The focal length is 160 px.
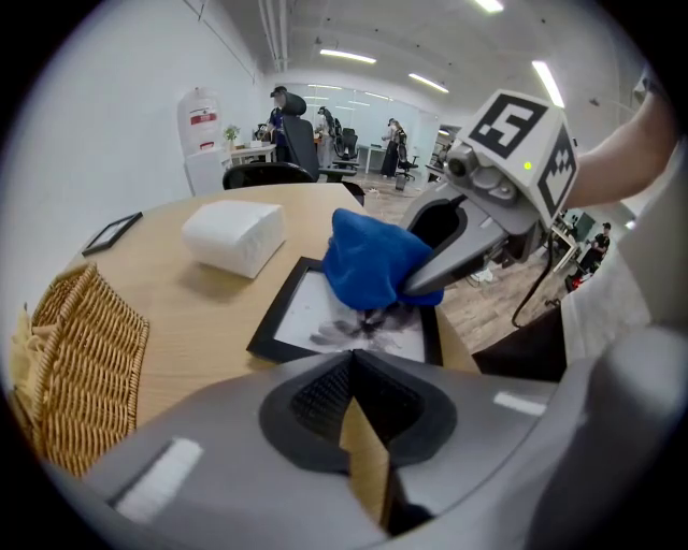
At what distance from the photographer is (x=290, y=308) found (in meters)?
0.14

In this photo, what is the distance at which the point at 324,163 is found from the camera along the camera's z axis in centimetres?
348.0

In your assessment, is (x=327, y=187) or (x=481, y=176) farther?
(x=327, y=187)

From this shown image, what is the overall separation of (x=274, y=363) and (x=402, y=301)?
126 millimetres

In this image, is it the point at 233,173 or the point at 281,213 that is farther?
the point at 233,173

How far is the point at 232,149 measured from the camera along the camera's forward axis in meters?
1.40

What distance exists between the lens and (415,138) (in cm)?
348.1

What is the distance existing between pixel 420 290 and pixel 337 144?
4.44 metres

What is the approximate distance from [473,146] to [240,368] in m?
0.26

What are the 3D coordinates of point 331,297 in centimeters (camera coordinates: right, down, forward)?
(-1.3, 2.1, 15.3)

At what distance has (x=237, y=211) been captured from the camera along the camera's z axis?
161mm

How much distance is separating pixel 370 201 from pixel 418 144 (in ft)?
10.46

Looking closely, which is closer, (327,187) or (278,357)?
(278,357)

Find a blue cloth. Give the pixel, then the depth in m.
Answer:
(371, 258), 0.122 m

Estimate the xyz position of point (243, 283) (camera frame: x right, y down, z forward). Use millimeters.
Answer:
(-113, 9, 163)

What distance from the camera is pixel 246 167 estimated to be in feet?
1.70

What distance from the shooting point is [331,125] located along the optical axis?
2878 mm

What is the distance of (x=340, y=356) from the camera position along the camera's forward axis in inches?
3.94
